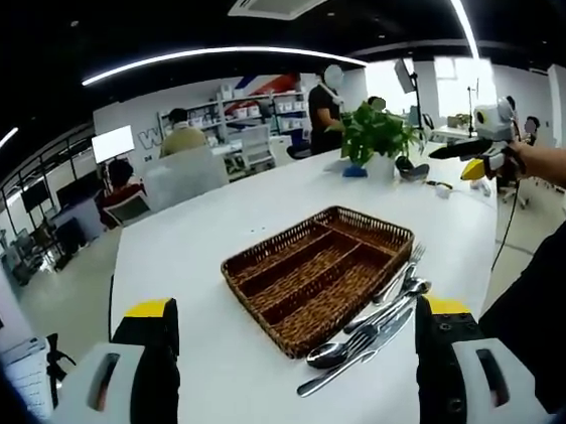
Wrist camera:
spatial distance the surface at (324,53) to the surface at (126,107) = 4.93m.
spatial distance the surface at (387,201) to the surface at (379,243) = 0.25m.
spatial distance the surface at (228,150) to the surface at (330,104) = 1.82m.
